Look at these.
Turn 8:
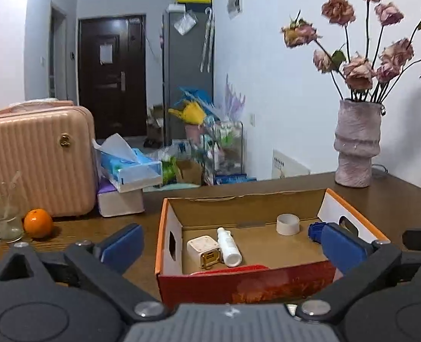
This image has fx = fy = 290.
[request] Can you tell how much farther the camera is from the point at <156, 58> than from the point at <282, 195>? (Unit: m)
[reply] 3.908
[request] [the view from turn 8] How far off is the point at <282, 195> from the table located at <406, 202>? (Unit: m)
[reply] 0.372
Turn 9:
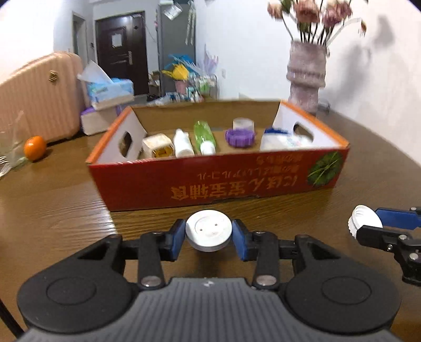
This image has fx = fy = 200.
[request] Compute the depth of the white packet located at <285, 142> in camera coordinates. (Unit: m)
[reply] 0.275
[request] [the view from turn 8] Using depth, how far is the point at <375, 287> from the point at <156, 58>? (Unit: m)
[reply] 4.880
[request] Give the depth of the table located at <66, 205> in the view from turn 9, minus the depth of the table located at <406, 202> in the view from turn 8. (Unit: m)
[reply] -0.383
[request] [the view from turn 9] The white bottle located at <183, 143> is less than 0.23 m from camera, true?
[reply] no
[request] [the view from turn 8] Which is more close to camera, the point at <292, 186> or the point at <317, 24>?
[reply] point at <292, 186>
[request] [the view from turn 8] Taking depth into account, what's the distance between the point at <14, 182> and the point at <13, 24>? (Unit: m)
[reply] 2.525
